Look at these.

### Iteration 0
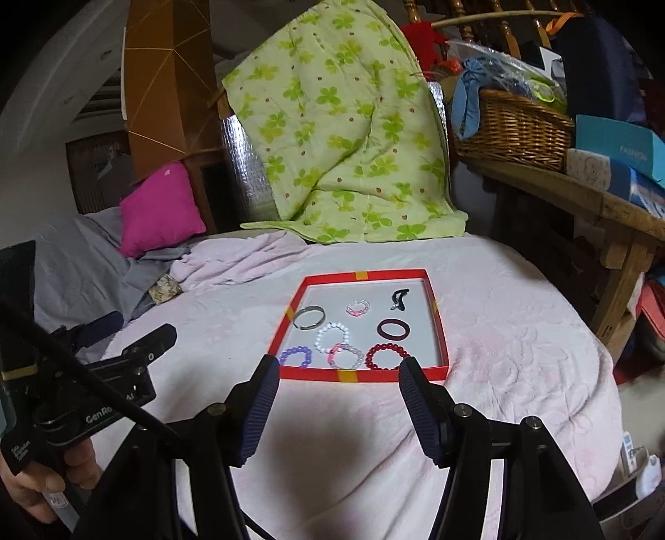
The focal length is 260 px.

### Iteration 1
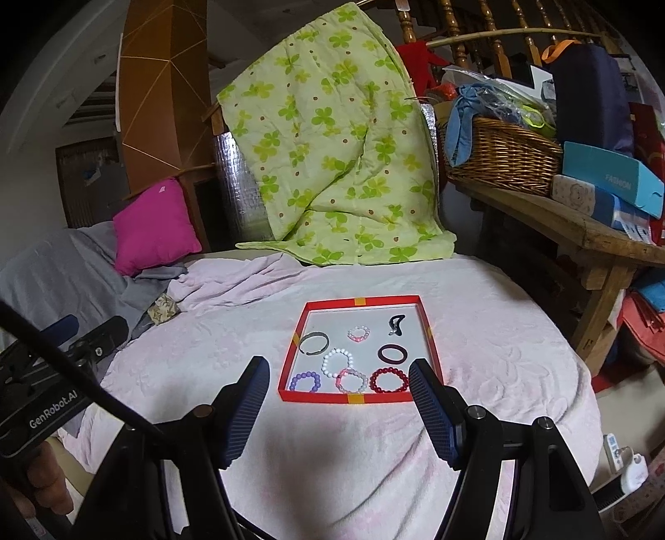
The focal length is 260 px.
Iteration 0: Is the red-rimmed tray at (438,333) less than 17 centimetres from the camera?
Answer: no
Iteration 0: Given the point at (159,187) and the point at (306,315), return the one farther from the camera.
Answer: The point at (159,187) is further.
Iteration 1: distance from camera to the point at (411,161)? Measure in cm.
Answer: Somewhere near 92.7 centimetres.
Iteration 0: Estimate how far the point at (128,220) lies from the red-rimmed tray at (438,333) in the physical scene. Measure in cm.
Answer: About 116.7 centimetres.
